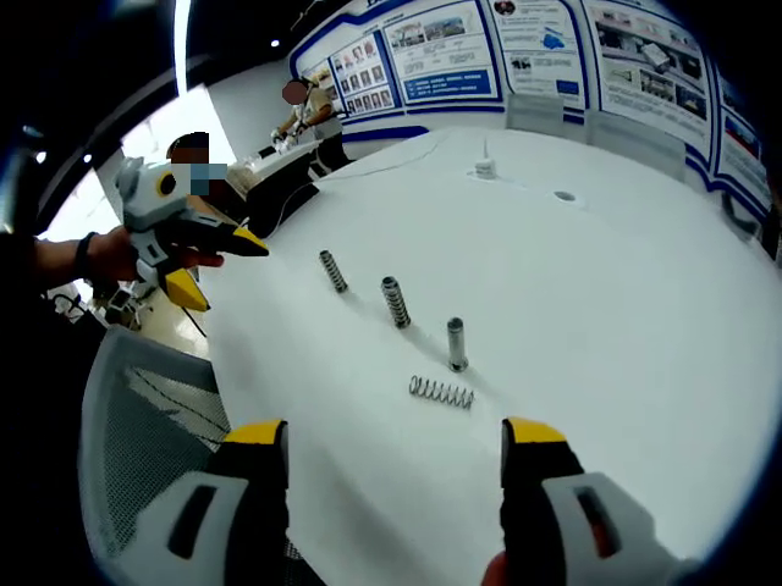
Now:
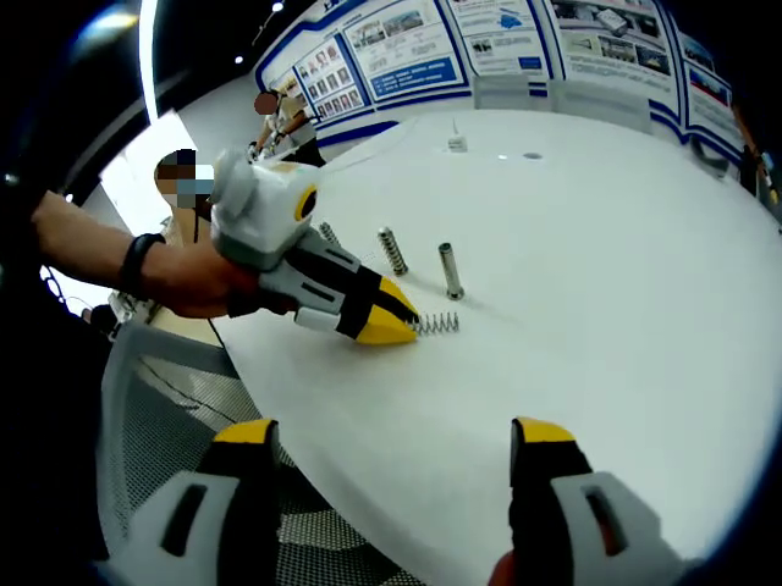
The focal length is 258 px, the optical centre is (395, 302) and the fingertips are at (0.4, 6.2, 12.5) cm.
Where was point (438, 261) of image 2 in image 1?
[444, 328]
